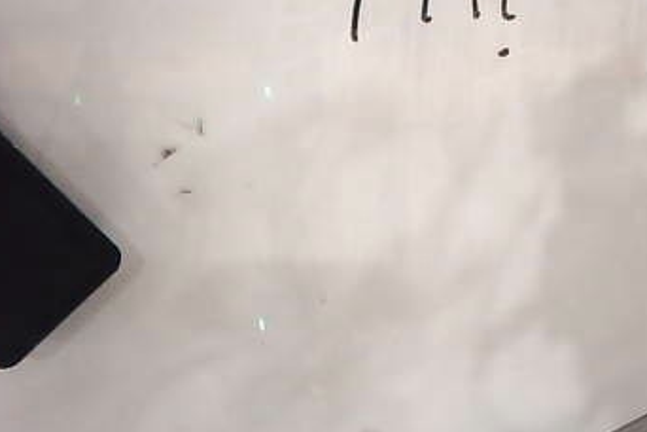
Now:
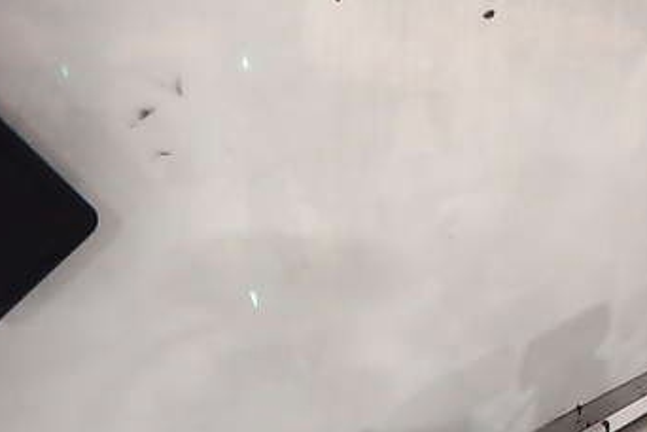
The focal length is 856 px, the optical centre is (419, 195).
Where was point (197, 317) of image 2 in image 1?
[216, 351]
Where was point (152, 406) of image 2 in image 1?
out of view
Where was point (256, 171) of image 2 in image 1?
[274, 207]
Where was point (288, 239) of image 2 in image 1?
[305, 274]
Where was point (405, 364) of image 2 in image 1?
[421, 397]
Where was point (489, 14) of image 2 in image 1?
[503, 52]
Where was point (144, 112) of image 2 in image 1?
[167, 152]
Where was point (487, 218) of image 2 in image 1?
[502, 251]
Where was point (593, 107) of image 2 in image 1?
[607, 140]
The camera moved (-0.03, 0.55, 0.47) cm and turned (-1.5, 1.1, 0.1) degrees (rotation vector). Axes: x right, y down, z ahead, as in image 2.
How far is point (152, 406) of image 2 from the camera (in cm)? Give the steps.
In image 1: out of view, so can't triangulate
Estimated depth ≈ 32.2 cm
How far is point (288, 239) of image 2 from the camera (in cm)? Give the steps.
In image 1: (305, 274)
Lens distortion: small
Corrected for the turn = (305, 274) rotated by (1.5, -1.1, -0.1) degrees = (289, 252)
Parallax in y = 252 − 239 = 13 px
Pixels from centre = 252 − 195 = 57 px
Depth = (focal length × move down − pixels from centre × move ahead) / parallax = (856 × 0.55 − 57 × 0.47) / 13 = (470.8 − 26.79) / 13 = 444.01 / 13 = 34.2 cm
